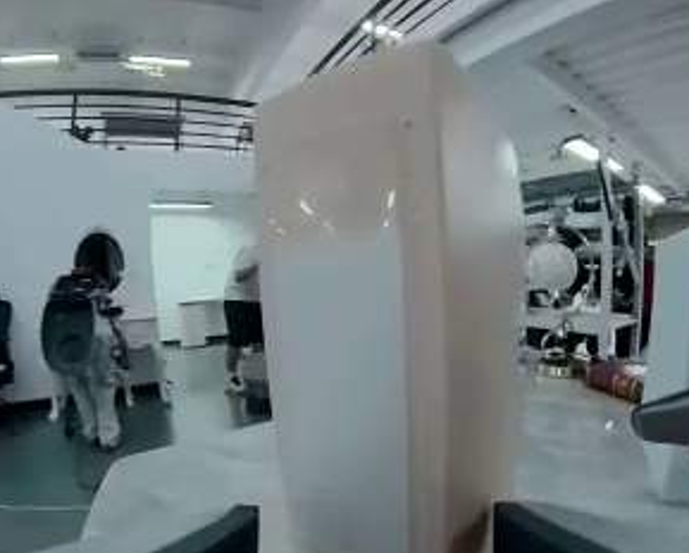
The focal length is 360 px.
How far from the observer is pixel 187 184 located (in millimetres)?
4702

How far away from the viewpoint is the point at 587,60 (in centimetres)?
219.0

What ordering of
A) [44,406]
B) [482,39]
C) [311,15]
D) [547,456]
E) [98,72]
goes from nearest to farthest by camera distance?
[547,456], [482,39], [44,406], [311,15], [98,72]

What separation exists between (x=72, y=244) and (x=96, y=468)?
198.0 cm

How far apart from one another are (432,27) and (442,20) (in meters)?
0.090

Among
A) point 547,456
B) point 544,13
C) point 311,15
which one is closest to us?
point 547,456

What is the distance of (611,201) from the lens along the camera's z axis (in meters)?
1.494

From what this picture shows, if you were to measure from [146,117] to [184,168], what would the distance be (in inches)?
34.94

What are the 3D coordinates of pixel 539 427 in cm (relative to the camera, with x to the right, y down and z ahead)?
(34.0, 25.8, 53.5)

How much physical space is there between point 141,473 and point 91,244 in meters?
3.147

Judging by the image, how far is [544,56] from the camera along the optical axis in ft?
7.148

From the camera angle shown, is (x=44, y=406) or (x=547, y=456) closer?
(x=547, y=456)

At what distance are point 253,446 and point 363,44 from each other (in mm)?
4083

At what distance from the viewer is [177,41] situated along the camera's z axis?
6.227 meters

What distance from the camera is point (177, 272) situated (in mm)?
5469

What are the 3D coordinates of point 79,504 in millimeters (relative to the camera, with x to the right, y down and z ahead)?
(-1318, 1048, 1334)

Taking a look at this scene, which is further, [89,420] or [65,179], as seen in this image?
[65,179]

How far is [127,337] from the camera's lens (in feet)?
8.738

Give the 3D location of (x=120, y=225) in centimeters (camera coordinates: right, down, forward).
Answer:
(-201.8, -50.2, 303.8)

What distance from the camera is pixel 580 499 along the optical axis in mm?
324

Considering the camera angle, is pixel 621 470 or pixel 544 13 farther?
pixel 544 13

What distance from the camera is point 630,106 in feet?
8.699

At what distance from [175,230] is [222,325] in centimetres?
167.9
